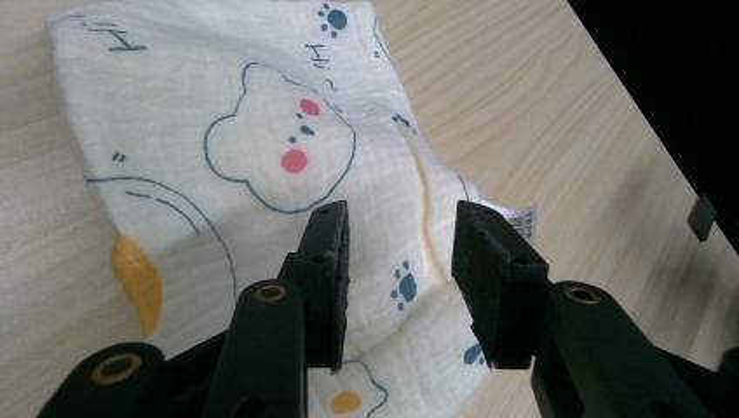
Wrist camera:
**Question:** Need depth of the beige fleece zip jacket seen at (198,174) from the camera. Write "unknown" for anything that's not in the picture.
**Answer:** unknown

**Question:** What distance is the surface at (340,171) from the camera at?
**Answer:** 133 mm

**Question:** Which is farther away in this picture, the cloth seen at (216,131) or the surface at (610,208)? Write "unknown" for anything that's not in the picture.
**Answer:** The surface at (610,208)

